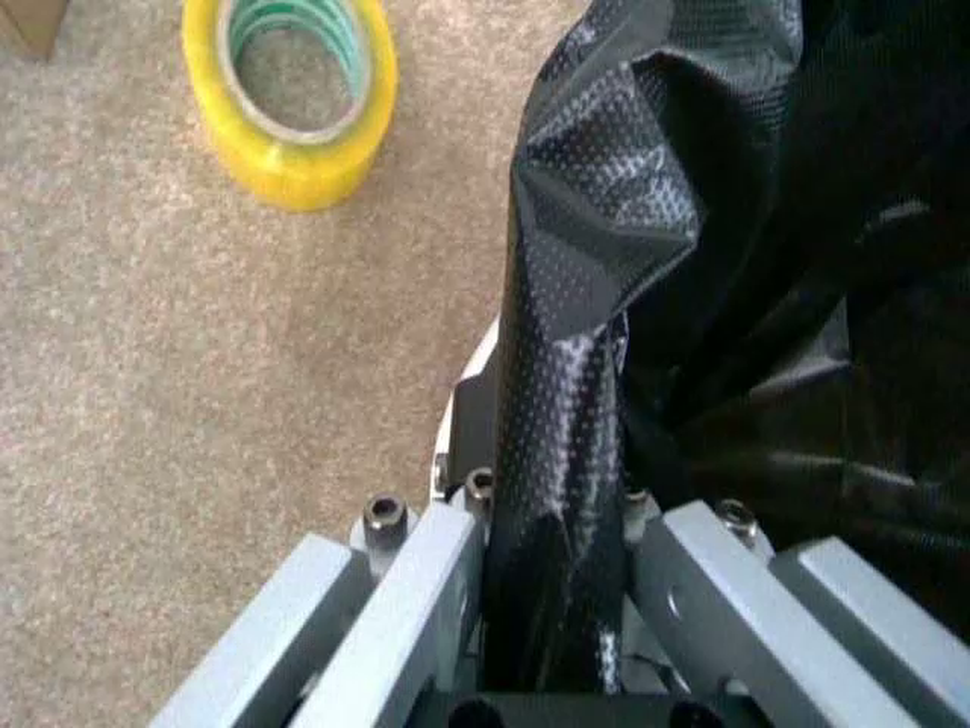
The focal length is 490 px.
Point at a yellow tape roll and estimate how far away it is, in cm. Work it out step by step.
Position in the image: (300, 170)
Edges: (199, 105), (393, 105)
Apparent size = 393 - 199 = 194 px
Physical size ≈ 11.0 cm
Depth = focal length × physical size / apparent size = 490 × 11.0 / 194 = 27.8 cm
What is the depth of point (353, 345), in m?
0.326
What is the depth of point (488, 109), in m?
0.388
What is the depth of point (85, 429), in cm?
26.2
